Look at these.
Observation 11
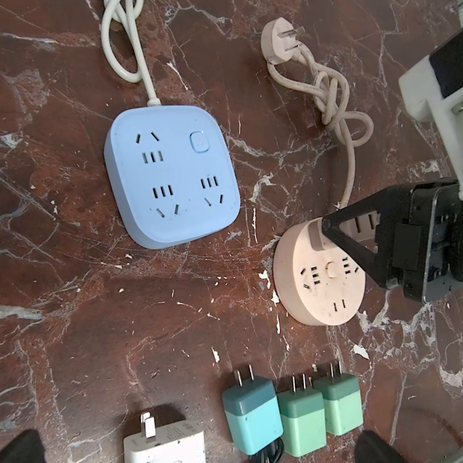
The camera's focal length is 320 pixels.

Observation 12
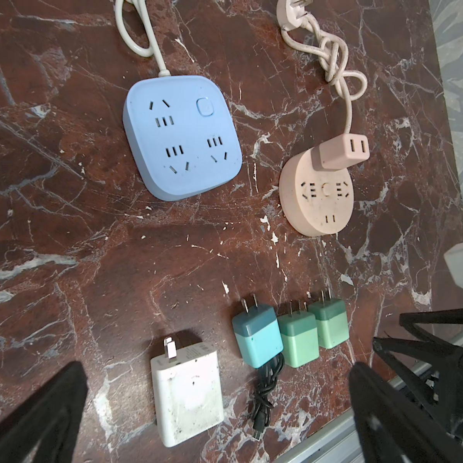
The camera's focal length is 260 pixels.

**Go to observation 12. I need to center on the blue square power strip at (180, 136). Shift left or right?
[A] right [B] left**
B

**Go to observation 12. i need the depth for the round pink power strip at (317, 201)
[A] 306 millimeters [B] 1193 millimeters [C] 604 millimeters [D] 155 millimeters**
A

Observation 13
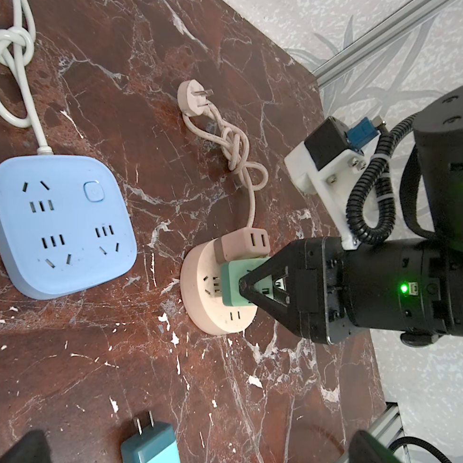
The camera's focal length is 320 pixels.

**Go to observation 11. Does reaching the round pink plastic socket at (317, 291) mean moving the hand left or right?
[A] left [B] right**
B

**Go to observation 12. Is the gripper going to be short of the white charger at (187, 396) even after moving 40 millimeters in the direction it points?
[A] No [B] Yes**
B

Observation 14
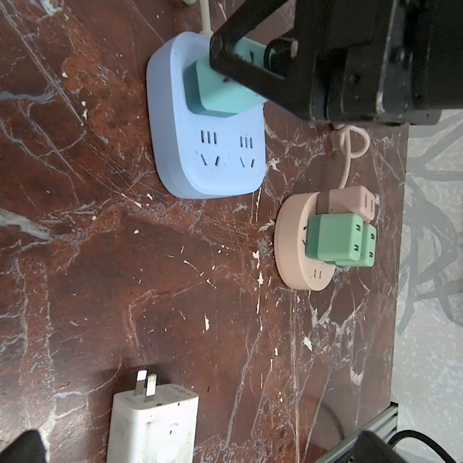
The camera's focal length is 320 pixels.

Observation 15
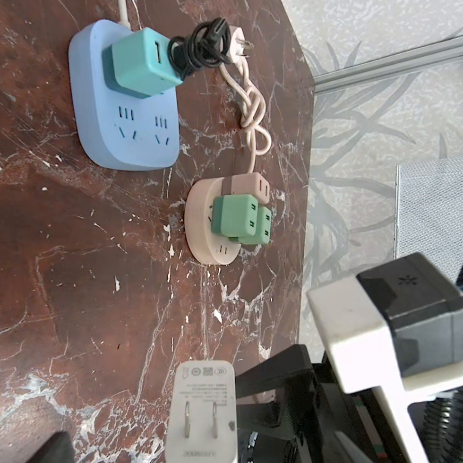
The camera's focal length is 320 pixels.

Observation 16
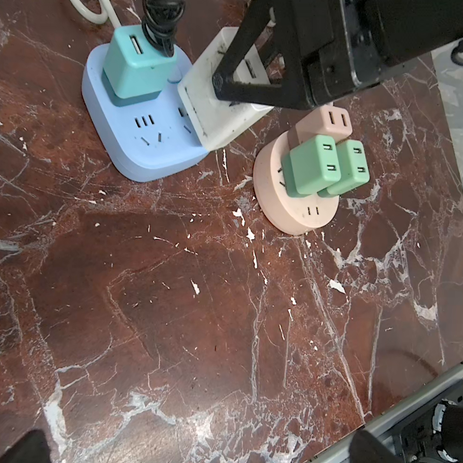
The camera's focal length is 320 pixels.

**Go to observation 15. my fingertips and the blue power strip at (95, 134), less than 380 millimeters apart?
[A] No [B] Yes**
B

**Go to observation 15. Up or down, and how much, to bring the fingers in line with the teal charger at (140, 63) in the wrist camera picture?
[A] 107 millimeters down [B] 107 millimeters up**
B

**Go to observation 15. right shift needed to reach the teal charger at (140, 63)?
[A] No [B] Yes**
A

